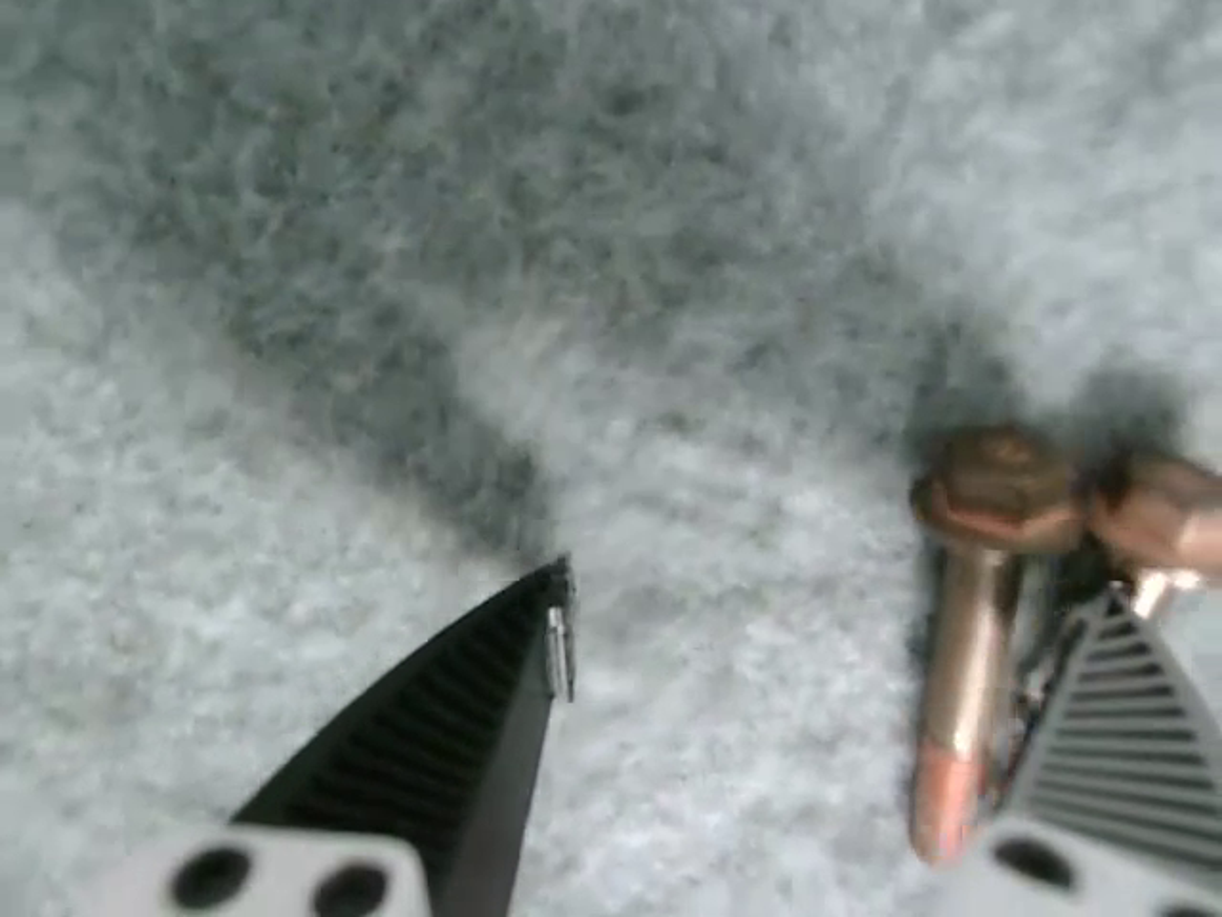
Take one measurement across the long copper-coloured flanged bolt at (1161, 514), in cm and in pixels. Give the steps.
Physical span ≈ 1.8 cm
Opposite edges: (1132, 457), (1198, 585)
Span in the image = √((1198 - 1132)² + (585 - 457)²) = 144 px
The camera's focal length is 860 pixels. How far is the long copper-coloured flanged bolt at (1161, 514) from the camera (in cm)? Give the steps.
Distance = focal length × physical span / span in the image = 860 × 1.8 / 144 = 10.8 cm
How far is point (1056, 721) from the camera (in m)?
0.093
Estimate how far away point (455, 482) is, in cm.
12.2
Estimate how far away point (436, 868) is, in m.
0.079
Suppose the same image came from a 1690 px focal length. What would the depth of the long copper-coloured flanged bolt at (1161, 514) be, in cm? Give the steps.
Distance = focal length × physical span / span in the image = 1690 × 1.8 / 144 = 21.1 cm
